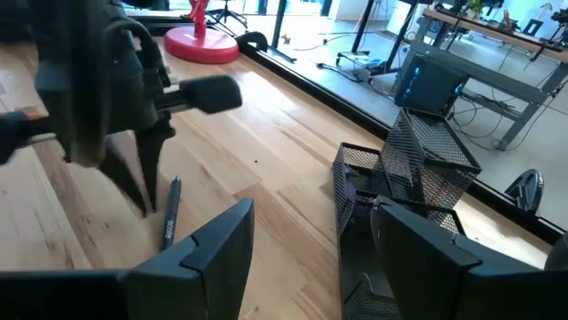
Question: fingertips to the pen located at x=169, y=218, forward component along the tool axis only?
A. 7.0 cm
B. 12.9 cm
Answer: B

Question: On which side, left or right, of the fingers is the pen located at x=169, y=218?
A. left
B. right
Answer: A

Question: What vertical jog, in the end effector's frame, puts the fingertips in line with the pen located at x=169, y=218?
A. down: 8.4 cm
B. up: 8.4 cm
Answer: A

